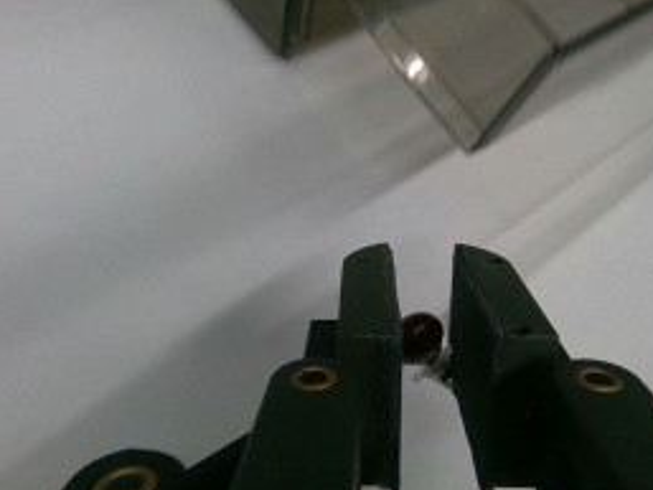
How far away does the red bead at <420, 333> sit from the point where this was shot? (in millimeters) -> 93
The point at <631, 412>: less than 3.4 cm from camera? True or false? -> false
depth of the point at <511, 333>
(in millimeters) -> 73
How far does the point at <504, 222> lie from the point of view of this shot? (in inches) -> 6.1
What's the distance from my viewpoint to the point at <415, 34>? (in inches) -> 4.6
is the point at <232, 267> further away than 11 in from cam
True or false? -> false
